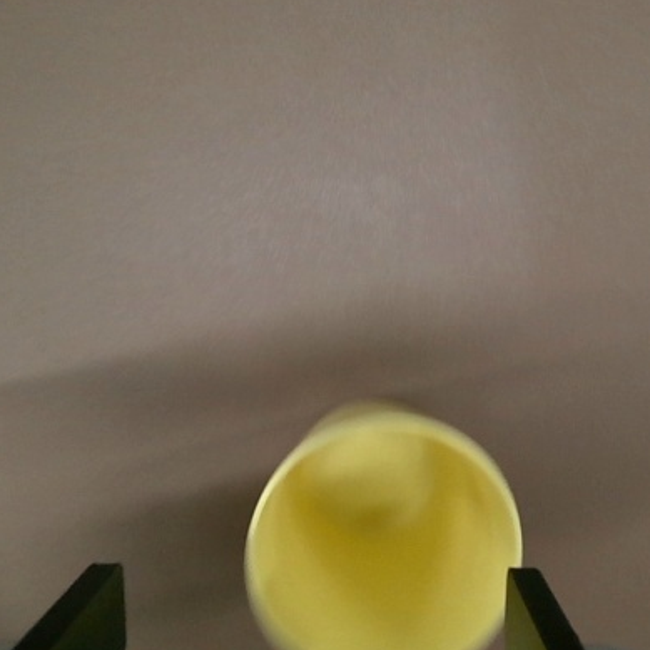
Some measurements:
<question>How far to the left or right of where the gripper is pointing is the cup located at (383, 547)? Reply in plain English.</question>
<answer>2.0 centimeters to the right, roughly.</answer>
